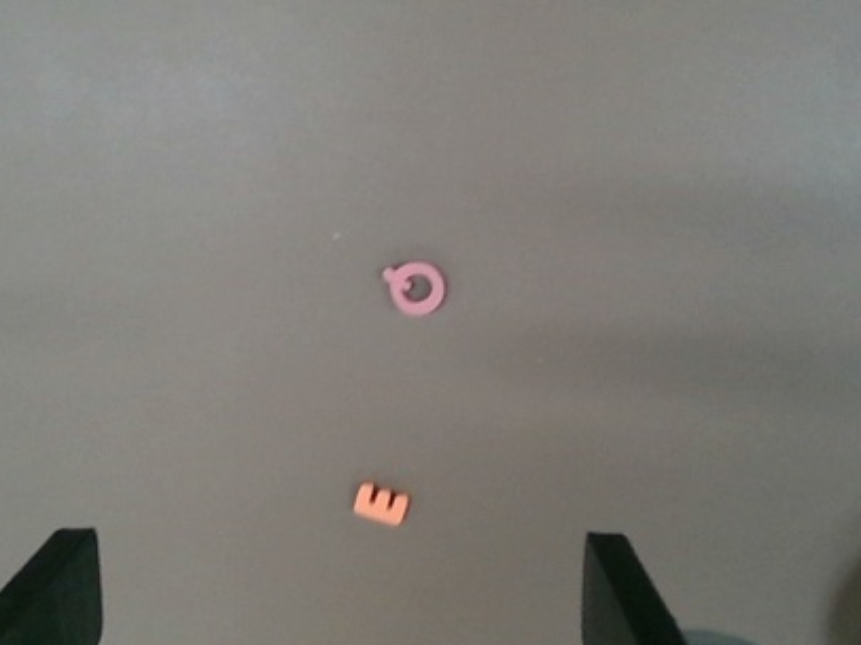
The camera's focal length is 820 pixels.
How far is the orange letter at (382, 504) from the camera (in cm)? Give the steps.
Actual size ≈ 3.5 cm
Edges: (355, 498), (408, 511)
Size in the image = √((408 - 355)² + (511 - 498)²) = 55 px
Distance = focal length · actual size / size in the image = 820 · 3.5 / 55 = 52.2 cm
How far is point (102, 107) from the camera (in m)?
0.507
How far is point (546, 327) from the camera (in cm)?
50.9
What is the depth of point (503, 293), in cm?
50.8
